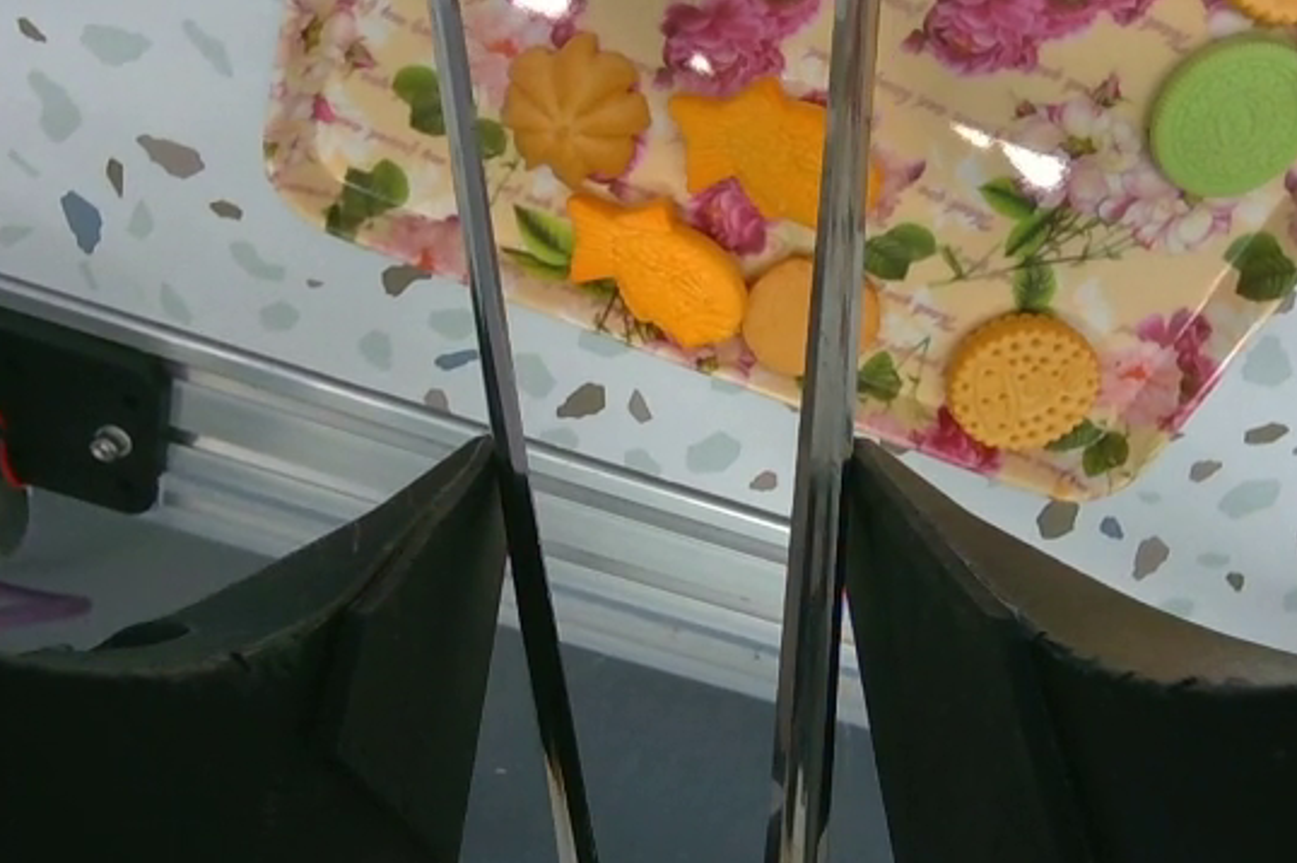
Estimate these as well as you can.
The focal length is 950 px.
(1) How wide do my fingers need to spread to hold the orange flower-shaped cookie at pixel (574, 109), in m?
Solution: 0.036 m.
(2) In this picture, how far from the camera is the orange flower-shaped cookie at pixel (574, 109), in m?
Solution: 0.265 m.
